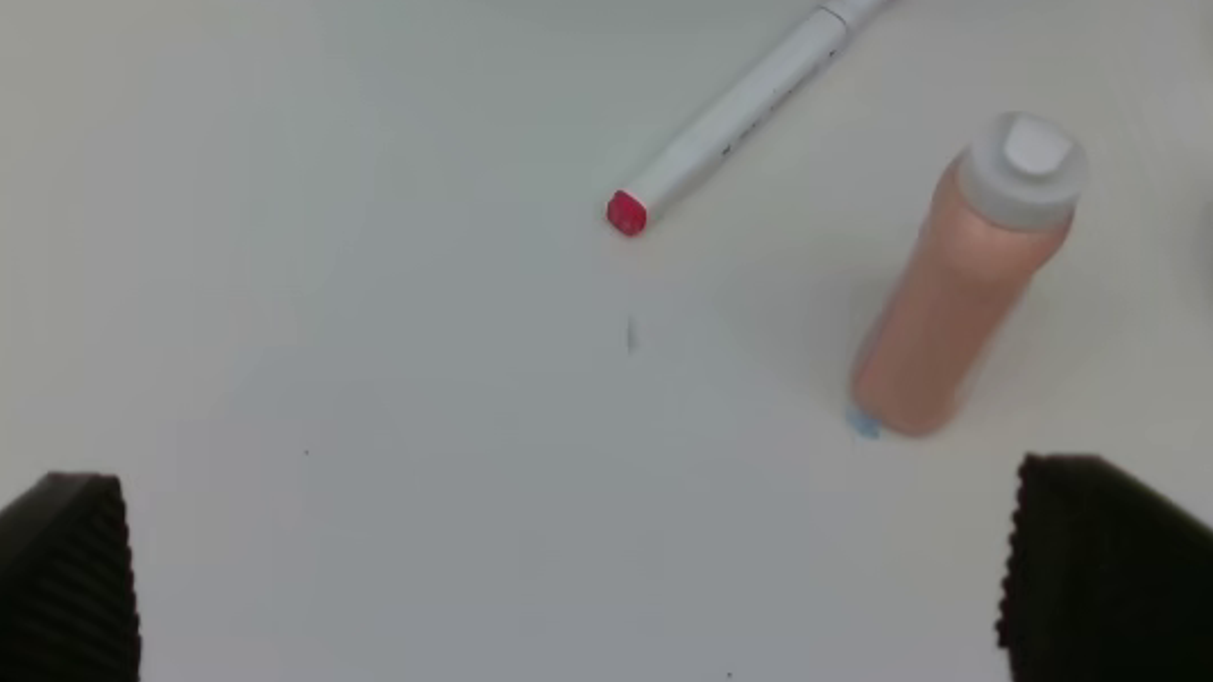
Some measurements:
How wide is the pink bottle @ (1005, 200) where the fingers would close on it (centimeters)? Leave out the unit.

2.8

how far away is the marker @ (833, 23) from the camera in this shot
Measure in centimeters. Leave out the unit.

48.1

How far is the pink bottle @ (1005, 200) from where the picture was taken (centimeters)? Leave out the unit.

33.0

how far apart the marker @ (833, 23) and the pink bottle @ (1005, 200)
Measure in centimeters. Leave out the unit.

16.2

